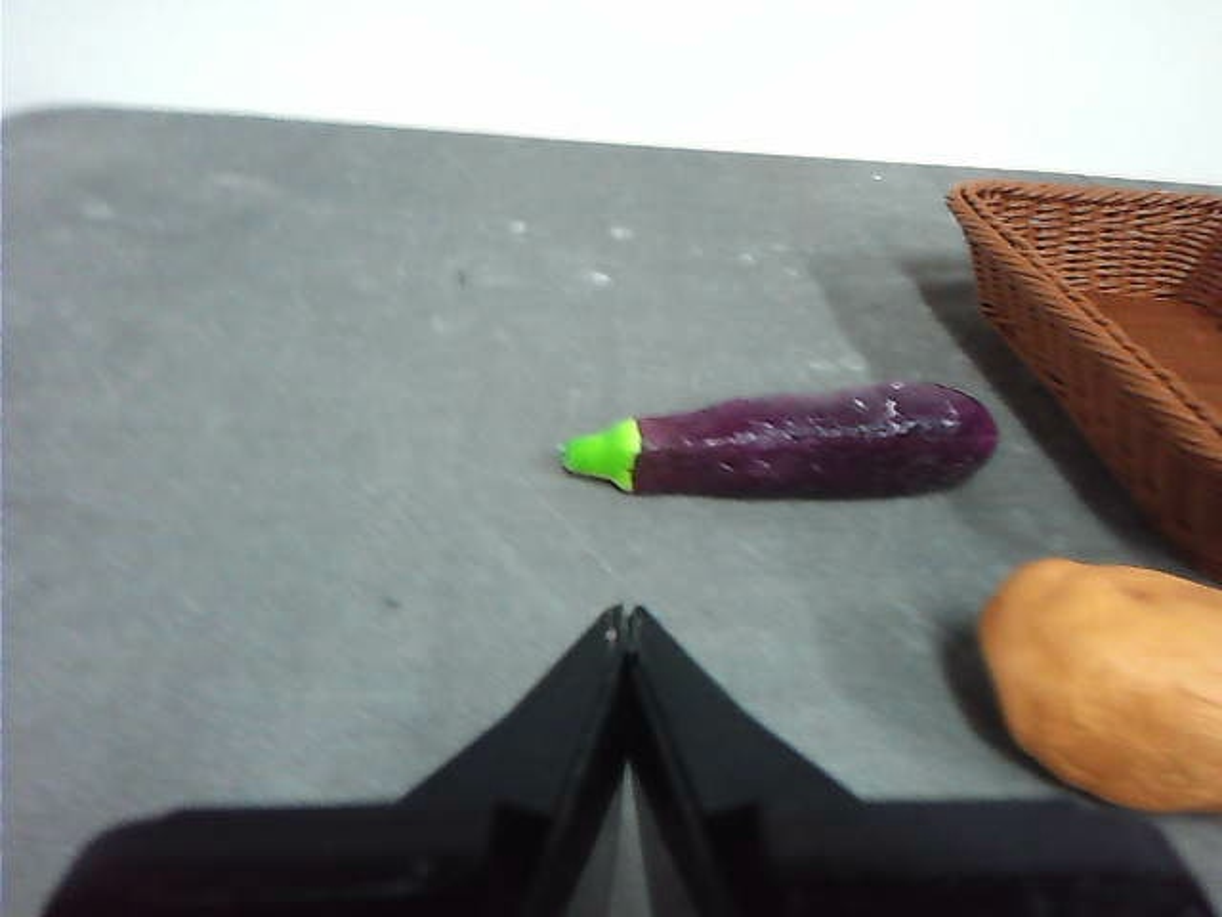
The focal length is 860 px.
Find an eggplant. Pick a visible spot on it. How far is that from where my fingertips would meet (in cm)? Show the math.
Where the fingertips would meet: pixel (624, 635), depth ≈ 13.3 cm
Eggplant: pixel (814, 442), depth ≈ 32.3 cm
Ahead = object depth - fingertip depth = 32.3 - 13.3 = 19.0 cm
Right of the fingertips ≈ 7.1 cm
Down from the fingertips ≈ -3.4 cm
Distance = sqrt(ahead^2 + right^2 + down^2) = sqrt(19.0^2 + 7.1^2 + (-3.4)^2) = 20.6 cm
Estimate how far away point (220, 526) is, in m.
0.297
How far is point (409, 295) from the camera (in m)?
0.453
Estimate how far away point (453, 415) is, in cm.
36.7
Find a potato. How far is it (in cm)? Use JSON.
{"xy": [1112, 679], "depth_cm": 21.9}
